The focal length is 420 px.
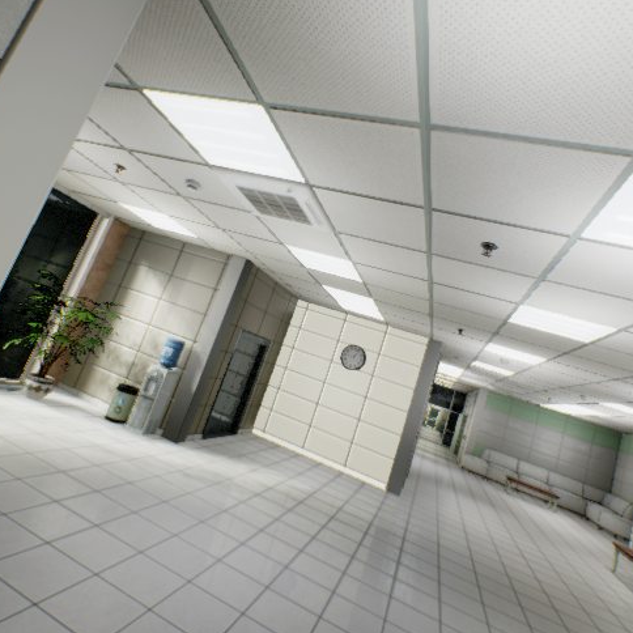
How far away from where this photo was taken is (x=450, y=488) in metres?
11.9

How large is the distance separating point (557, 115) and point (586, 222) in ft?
3.52

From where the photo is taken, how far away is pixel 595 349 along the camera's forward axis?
5505mm

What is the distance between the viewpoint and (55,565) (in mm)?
3155

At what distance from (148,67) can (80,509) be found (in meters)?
3.80

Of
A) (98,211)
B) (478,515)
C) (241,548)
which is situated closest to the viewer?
(241,548)

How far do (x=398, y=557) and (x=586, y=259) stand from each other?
4382 mm

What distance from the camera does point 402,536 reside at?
21.1 ft

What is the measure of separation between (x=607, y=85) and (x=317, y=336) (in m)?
8.68

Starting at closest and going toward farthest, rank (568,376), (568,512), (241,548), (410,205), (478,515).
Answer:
(410,205) < (241,548) < (568,376) < (478,515) < (568,512)

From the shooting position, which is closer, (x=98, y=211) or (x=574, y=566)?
(x=98, y=211)

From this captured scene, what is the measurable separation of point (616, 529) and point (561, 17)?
16.4 meters

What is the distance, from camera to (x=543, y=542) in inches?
369

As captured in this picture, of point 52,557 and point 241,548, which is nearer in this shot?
point 52,557

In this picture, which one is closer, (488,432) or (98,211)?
(98,211)

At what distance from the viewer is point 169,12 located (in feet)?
6.36

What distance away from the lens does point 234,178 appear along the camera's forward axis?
12.1 feet

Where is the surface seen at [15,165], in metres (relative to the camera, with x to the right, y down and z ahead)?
(-0.95, -0.48, 1.29)

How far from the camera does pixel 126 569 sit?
11.1ft

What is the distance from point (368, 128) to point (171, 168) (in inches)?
99.7

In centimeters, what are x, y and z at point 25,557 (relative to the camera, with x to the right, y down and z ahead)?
(-204, 167, 312)

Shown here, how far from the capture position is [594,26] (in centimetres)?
134

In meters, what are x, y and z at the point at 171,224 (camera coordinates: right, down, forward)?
(-2.36, -1.54, 6.75)
